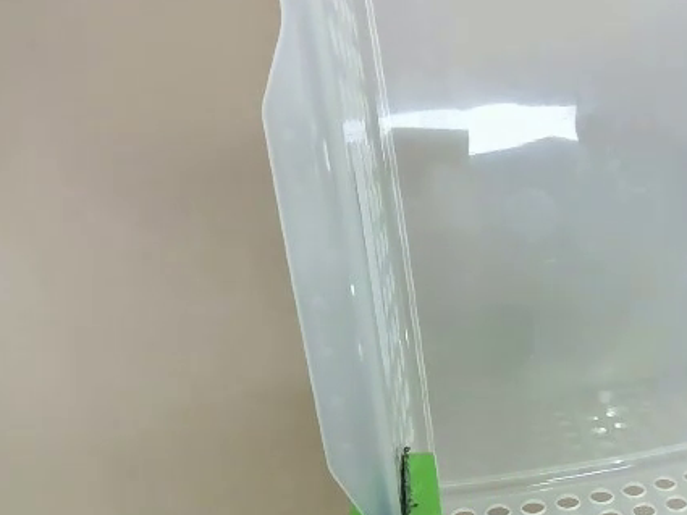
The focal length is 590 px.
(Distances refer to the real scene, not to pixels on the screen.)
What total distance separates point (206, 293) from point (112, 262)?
4.8 cm

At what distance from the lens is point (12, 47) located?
24.4 cm

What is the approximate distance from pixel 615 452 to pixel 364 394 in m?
0.141

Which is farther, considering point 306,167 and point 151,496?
point 151,496

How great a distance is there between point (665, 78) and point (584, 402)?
0.121 m

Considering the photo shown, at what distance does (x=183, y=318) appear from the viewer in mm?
239

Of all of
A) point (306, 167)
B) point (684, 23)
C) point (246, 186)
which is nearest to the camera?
point (306, 167)

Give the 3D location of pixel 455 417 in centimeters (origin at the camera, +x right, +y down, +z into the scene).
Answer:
(4.0, 5.8, 20.5)

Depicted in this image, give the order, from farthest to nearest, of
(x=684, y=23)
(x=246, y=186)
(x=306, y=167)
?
1. (x=246, y=186)
2. (x=684, y=23)
3. (x=306, y=167)

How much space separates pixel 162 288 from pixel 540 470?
17.0 cm

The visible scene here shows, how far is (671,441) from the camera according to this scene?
19.2 cm

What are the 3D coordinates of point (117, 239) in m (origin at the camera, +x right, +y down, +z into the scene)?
(-0.098, -0.009, 0.242)

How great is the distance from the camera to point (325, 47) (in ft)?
0.343

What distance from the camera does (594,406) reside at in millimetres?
196

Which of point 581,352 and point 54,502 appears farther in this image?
point 54,502

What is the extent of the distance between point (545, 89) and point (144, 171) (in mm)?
160

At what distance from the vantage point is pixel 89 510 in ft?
0.885

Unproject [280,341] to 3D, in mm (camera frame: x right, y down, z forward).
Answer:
(-25, 33, 230)

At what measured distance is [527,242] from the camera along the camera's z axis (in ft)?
0.637

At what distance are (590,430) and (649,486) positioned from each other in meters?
0.031

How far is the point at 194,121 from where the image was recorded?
226mm

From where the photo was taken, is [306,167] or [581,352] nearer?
[306,167]

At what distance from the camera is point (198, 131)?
22.6 centimetres
